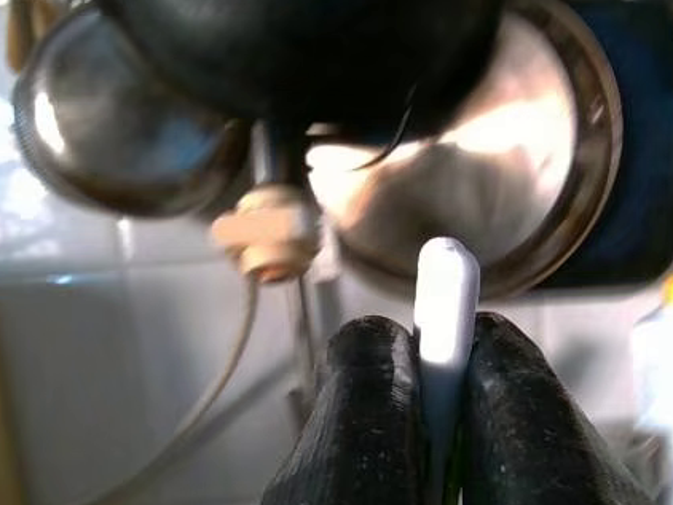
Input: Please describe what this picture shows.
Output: Two black gripper fingers hold a slender white object in front of a tiled wall, with shiny round metal pans, a dark rounded item and a thin hose or cable also in view.
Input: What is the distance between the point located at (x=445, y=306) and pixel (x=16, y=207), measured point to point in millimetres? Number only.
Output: 598
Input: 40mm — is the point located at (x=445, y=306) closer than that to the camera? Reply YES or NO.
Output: NO
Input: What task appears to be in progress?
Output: The gripper appears to be holding or moving a slender white object.
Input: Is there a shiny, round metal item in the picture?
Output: Yes, there is a shiny, round metal item in the picture.
